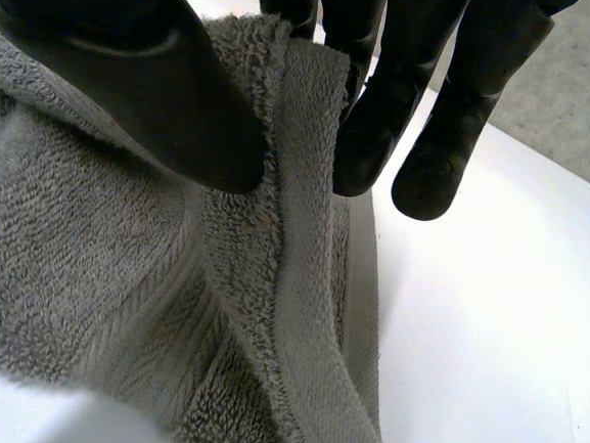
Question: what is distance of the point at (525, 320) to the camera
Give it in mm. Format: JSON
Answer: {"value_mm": 243}

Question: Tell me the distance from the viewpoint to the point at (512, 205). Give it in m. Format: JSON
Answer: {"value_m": 0.367}

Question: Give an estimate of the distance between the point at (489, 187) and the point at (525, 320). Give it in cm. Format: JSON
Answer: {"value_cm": 16.6}

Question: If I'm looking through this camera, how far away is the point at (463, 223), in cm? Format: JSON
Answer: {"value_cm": 30.0}

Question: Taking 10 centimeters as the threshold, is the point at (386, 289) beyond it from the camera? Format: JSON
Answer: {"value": true}

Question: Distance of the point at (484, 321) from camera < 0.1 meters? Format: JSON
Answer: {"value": false}

